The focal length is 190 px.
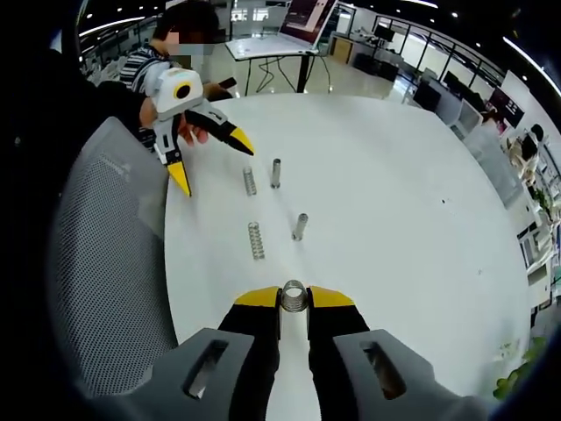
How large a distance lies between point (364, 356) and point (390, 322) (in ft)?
0.78

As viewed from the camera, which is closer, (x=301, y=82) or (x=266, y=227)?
(x=266, y=227)

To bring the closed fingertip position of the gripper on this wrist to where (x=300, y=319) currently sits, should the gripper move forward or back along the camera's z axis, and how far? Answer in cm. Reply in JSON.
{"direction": "forward", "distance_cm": 8.0}

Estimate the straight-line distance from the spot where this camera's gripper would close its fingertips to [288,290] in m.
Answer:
0.009

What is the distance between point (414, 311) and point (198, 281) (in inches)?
13.03

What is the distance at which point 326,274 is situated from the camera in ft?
0.79

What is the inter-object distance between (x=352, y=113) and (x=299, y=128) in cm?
21.3

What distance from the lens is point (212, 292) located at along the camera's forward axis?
21.4 cm

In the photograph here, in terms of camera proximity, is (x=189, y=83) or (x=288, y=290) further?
(x=189, y=83)

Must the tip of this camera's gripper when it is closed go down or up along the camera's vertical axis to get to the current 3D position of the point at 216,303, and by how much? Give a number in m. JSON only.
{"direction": "down", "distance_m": 0.062}

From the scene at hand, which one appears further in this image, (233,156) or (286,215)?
(233,156)

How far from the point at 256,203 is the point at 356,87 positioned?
10.680ft

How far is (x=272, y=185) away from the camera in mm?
312

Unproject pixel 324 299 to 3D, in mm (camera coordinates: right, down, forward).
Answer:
(20, 50, 91)

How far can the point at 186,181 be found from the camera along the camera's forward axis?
20.6 centimetres

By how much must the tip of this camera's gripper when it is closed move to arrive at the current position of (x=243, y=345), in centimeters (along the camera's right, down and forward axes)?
(-2.0, -1.4, -7.5)

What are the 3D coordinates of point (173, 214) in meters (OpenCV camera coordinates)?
(-0.190, 0.011, 0.269)

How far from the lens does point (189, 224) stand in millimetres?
263

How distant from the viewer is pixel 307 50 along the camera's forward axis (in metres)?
0.42

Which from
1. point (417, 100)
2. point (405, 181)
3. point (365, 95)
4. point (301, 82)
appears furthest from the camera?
point (417, 100)

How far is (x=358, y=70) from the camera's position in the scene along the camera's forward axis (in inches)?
132.97

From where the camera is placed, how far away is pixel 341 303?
0.271 ft

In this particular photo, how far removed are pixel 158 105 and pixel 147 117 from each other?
63 millimetres

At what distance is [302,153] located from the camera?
366mm

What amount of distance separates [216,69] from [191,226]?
302.6 centimetres

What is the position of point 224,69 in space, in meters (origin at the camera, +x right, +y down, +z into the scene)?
(-0.954, -2.100, 2.130)

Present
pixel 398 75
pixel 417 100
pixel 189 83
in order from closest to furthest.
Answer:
1. pixel 189 83
2. pixel 417 100
3. pixel 398 75
